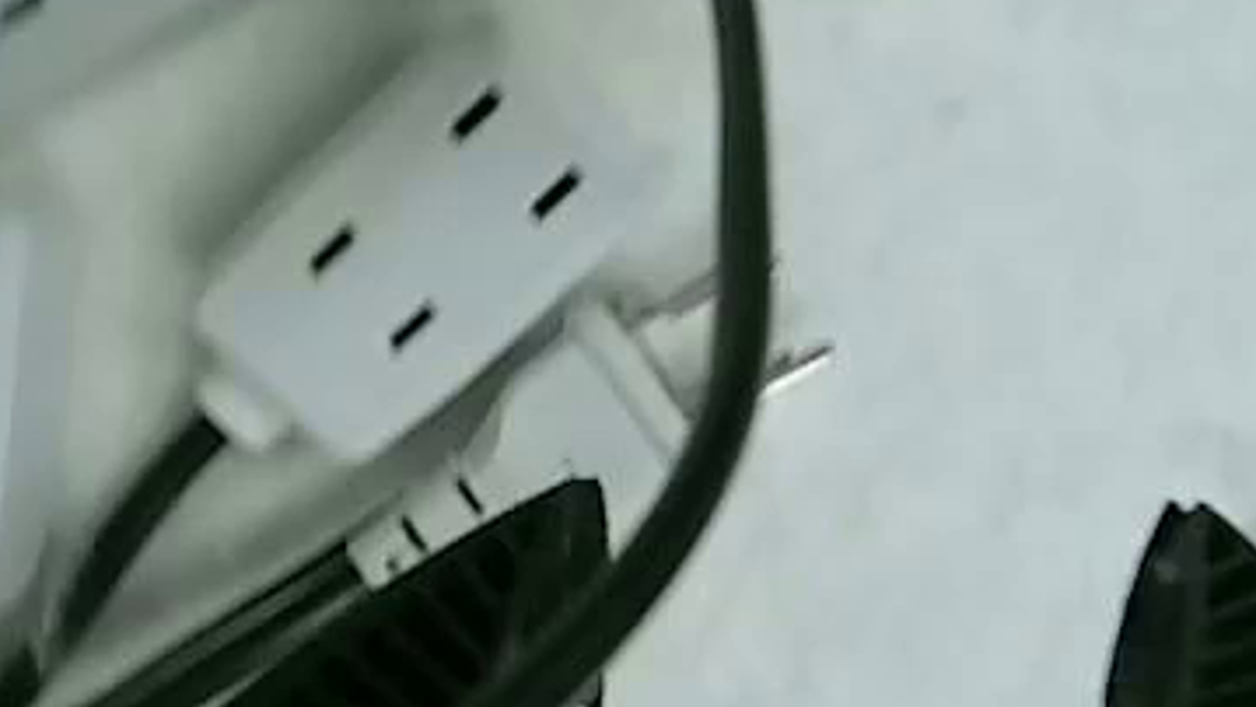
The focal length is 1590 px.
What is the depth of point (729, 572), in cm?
20.2
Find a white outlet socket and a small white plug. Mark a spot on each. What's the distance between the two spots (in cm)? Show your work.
White outlet socket: pixel (467, 197), depth: about 17.9 cm
Small white plug: pixel (593, 407), depth: about 19.7 cm
Offset in the image plane: about 2.8 cm
Depth offset = 19.7 - 17.9 = 1.8 cm
Distance = sqrt(offset in the image plane^2 + depth offset^2) = sqrt(2.8^2 + 1.8^2) = 3.3 cm
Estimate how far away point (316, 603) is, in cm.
19.6
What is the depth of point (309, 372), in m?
0.18
